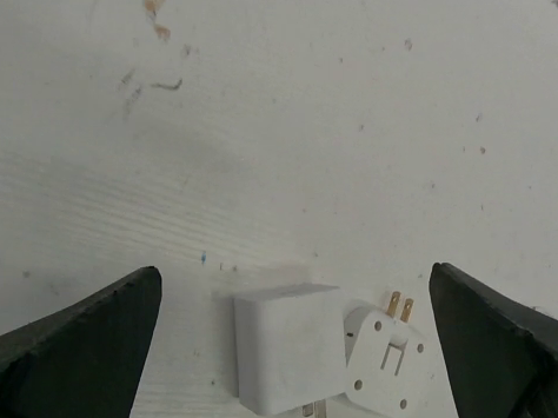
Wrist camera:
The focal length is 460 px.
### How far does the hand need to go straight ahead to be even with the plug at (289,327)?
Around 23 millimeters to go.

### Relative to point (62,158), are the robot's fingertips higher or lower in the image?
The robot's fingertips are lower in the image.

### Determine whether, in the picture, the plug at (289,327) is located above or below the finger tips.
The plug at (289,327) appears below the finger tips in the picture.

